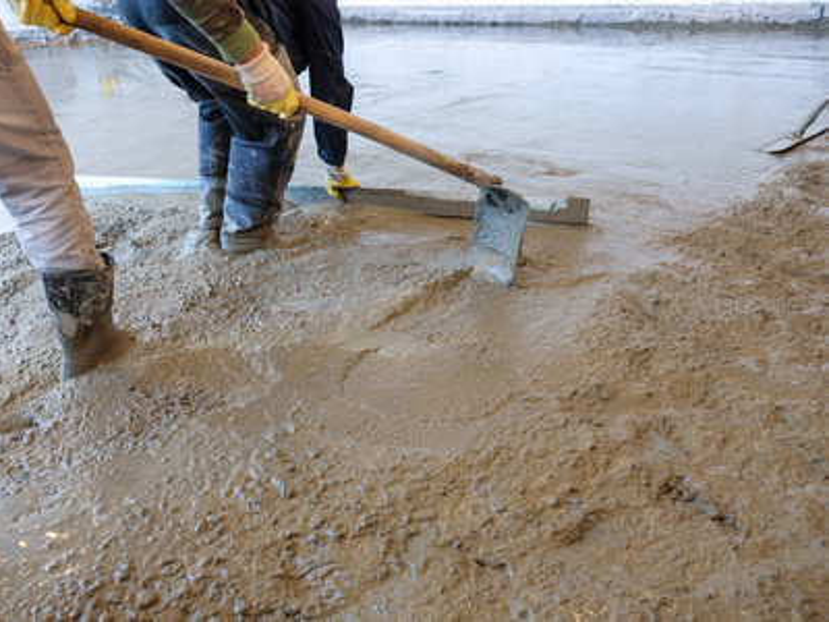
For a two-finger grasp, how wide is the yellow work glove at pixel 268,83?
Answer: 0.3 ft
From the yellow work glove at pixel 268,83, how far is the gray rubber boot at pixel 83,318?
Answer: 2.2 ft
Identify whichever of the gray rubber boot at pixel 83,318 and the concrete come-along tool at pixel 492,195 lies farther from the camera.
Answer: the concrete come-along tool
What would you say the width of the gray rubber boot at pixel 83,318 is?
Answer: 0.4 ft
